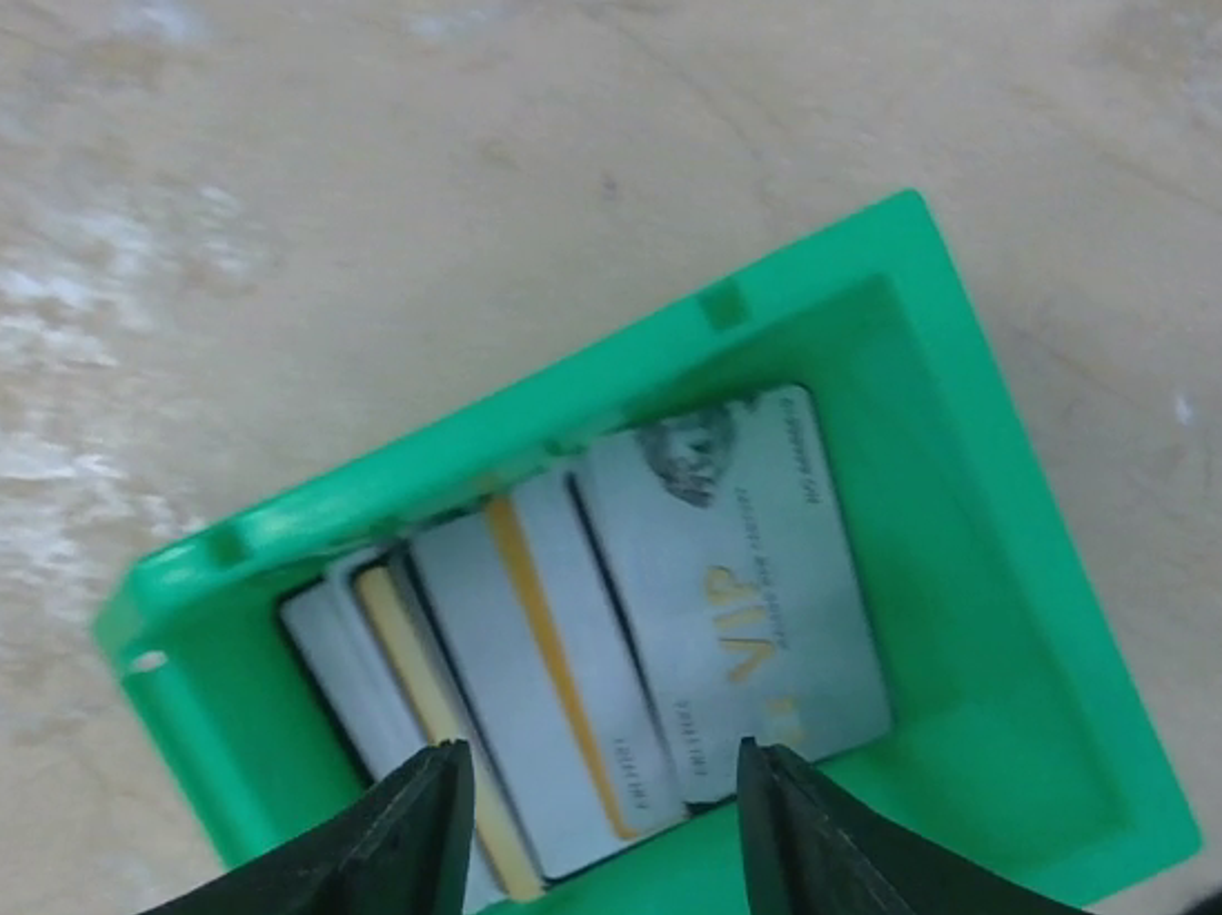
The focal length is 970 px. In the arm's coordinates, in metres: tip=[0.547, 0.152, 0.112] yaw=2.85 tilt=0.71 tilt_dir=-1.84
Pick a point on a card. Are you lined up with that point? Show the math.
Card: at (708, 499)
Where the gripper would land if lowered straight down: (610, 694)
Gap right in the picture: about 0.022 m
Gap up in the picture: about 0.044 m
Picture right, in the arm's axes = (cos(yaw), sin(yaw)) = (cos(2.85), sin(2.85)) = (-0.958, 0.287)
Picture up, in the arm's axes = (-sin(yaw), cos(yaw)) = (-0.287, -0.958)
Move = gap right * picture right + gap up * picture up = 0.022 * (-0.958, 0.287) + 0.044 * (-0.287, -0.958) = (-0.034, -0.036) m
Target = tip + move = (0.547, 0.152) + (-0.034, -0.036) = (0.513, 0.116) m
Distance to move = sqrt((-0.034)^2 + (-0.036)^2) = 0.050 m
Lined up (within 0.02 m)? 0.050 >= 0.02, so no
